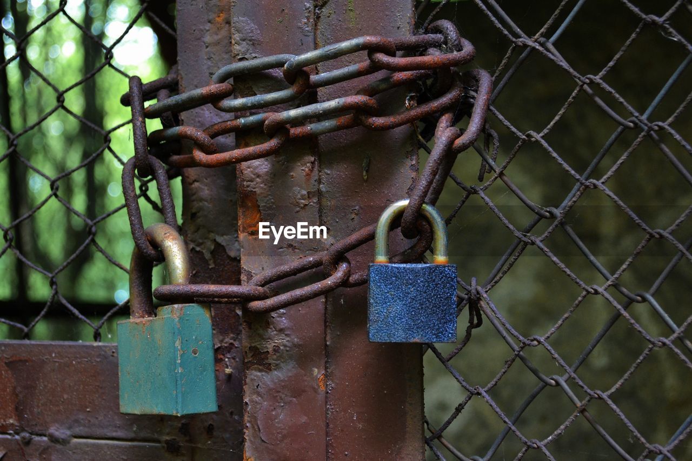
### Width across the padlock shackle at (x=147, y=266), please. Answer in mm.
About 42 millimeters across.

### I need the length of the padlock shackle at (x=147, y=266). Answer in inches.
Looks like 2.6 inches.

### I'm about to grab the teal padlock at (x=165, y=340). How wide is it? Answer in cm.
About 6.0 centimeters across.

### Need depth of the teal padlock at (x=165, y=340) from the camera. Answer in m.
About 0.535 meters from the camera.

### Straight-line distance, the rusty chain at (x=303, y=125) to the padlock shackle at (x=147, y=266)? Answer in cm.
Just about 14.7 centimeters.

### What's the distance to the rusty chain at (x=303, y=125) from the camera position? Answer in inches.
Roughly 22.1 inches from the viewpoint.

